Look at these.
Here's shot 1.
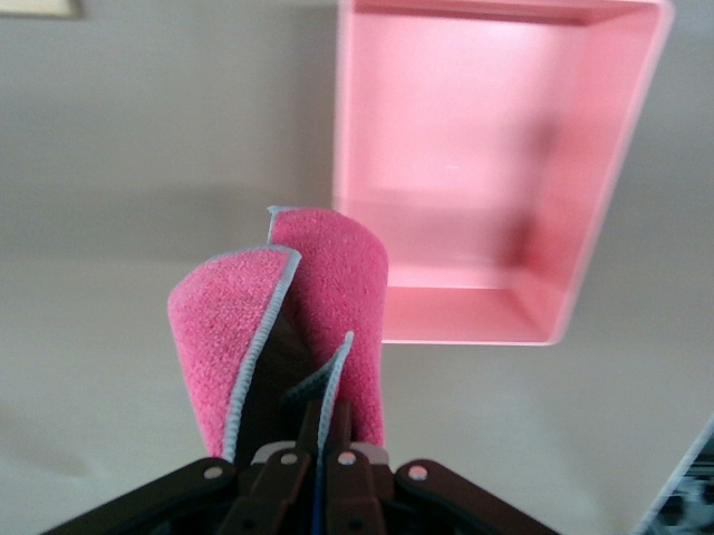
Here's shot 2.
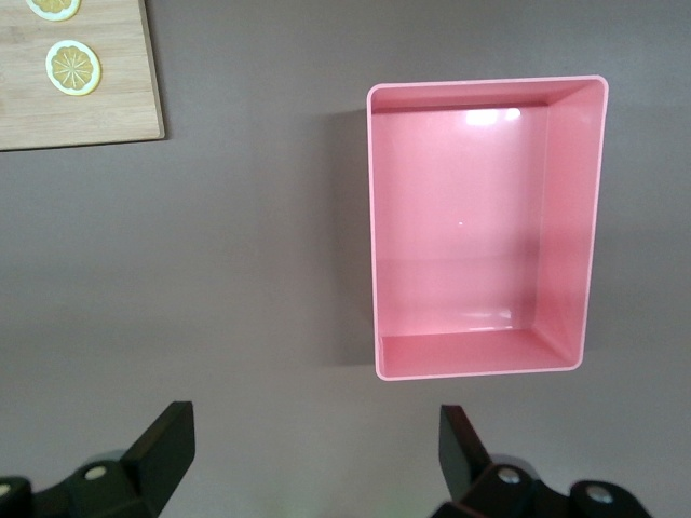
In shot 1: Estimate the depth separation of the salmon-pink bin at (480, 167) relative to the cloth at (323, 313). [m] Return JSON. {"value_m": 0.287}
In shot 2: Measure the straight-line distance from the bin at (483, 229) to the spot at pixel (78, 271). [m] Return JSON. {"value_m": 0.533}
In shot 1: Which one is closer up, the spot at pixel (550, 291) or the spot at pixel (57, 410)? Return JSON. {"value": "spot at pixel (550, 291)"}
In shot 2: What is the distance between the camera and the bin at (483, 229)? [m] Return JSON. {"value_m": 0.542}
